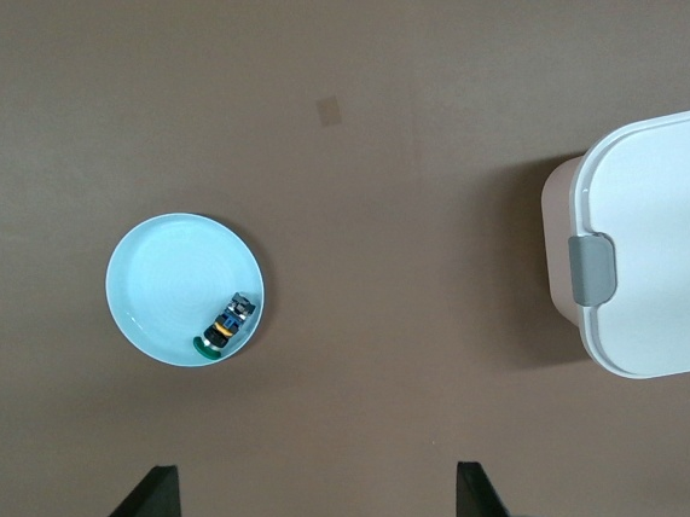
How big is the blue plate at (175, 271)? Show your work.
Physical span ≈ 18.4 cm
Opposite edges: (106, 290), (262, 290)
Span in the image = 262 − 106 = 156 px
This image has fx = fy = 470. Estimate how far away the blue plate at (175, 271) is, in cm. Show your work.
Depth = focal length × physical span ÷ span in the image = 470 × 18.4 ÷ 156 = 55.4 cm
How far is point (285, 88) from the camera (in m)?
0.524
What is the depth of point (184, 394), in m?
0.595
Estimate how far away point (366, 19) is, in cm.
51.1
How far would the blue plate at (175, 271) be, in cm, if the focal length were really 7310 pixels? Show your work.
Depth = focal length × physical span ÷ span in the image = 7310 × 18.4 ÷ 156 = 862.2 cm
